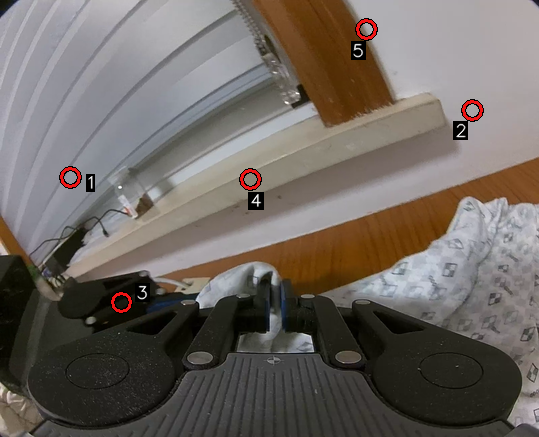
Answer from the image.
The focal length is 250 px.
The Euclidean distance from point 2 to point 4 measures 10.0 inches.
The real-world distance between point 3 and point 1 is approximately 18.7 inches.
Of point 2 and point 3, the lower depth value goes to point 3.
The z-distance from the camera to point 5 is 6.8 inches.
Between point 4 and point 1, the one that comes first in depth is point 4.
